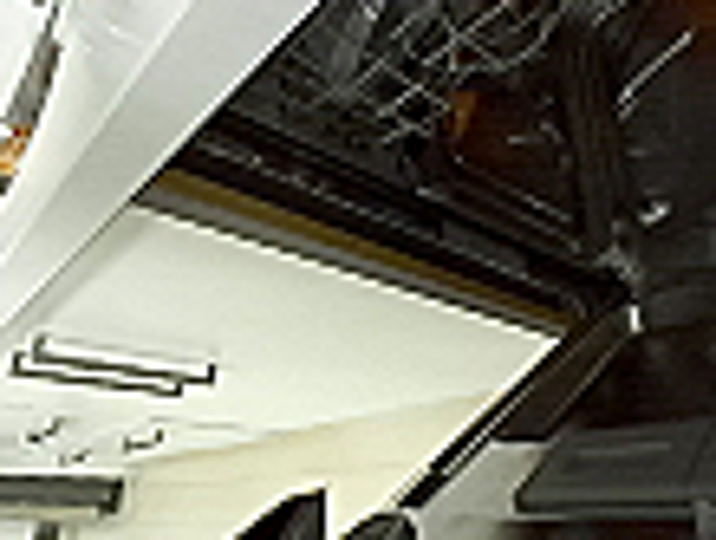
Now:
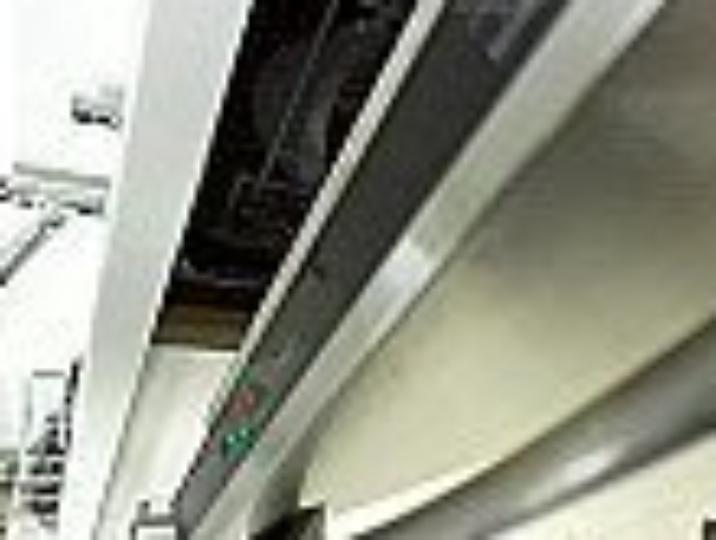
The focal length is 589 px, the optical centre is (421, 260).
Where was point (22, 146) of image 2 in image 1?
out of view
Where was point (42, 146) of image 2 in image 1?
out of view
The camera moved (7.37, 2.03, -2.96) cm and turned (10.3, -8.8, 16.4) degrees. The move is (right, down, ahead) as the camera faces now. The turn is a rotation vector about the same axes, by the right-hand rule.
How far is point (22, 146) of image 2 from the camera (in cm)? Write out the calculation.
In image 1: out of view, so can't triangulate
Depth by eye ≈ 94.7 cm
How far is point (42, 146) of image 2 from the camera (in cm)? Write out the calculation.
In image 1: out of view, so can't triangulate
Depth by eye ≈ 95.5 cm
